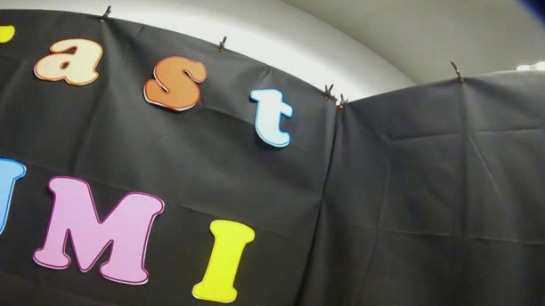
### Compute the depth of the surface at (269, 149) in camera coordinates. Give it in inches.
44.0 inches or so.

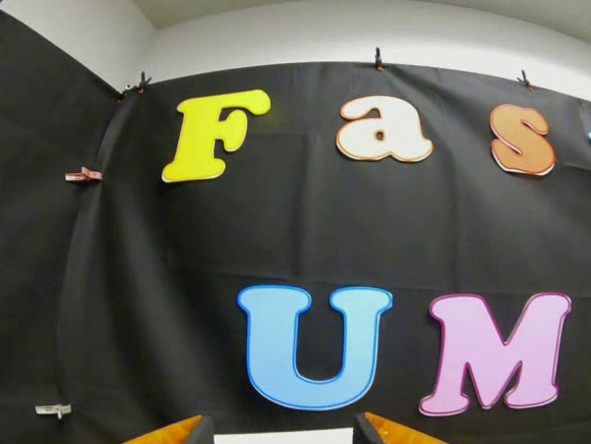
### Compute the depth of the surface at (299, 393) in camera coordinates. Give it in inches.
22.4 inches or so.

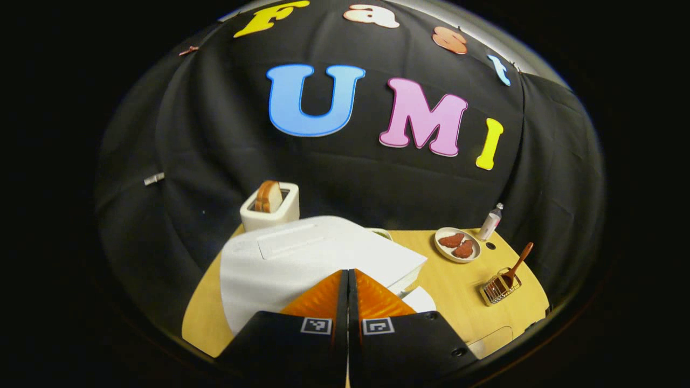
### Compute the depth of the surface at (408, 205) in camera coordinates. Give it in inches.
26.9 inches or so.

